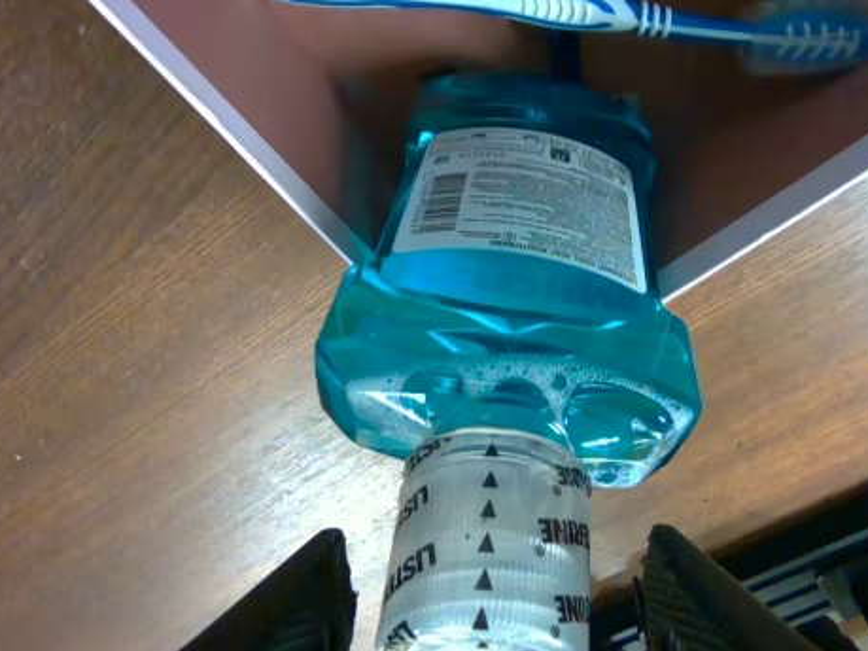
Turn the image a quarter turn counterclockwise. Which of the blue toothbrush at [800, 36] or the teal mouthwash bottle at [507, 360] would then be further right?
The teal mouthwash bottle
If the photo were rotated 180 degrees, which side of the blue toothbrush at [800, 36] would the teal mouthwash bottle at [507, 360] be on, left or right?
Right
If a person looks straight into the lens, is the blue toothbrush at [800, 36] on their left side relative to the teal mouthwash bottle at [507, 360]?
Yes
